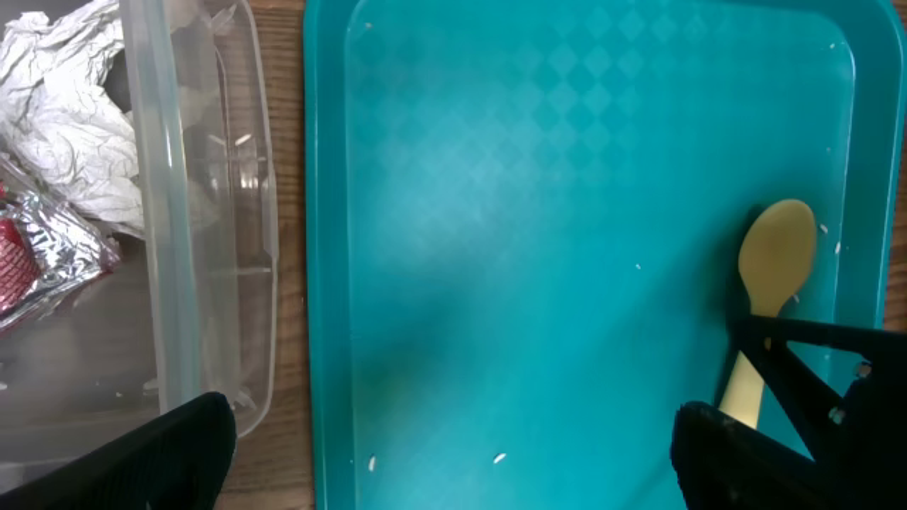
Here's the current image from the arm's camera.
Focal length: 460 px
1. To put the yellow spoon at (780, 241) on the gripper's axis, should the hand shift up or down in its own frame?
Down.
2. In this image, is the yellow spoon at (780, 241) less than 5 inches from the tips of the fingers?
No.
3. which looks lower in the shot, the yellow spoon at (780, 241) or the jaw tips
The jaw tips.
